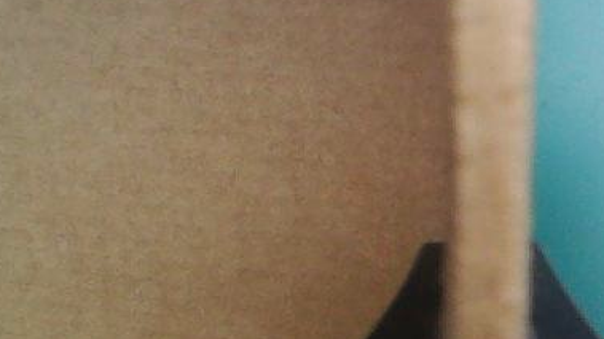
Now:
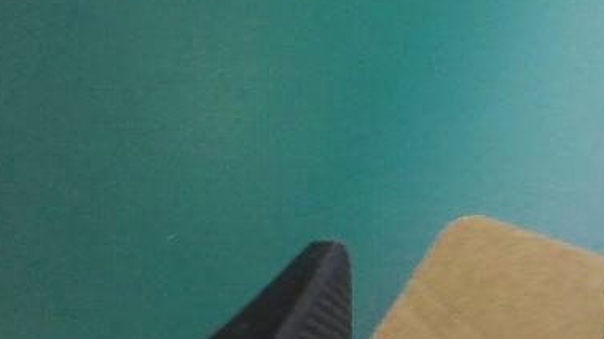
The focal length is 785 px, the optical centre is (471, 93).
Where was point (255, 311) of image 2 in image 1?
on the gripper
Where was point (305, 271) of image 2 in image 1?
on the gripper
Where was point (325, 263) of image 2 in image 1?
on the gripper
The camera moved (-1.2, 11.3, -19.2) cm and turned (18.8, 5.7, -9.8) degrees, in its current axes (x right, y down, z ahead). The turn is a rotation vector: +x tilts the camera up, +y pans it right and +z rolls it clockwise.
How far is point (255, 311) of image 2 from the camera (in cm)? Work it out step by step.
Same point in image 1: it moves with the camera, so can't triangulate
Depth ≈ 9.5 cm
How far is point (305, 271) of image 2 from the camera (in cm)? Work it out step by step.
Same point in image 1: it moves with the camera, so can't triangulate
Depth ≈ 10.5 cm
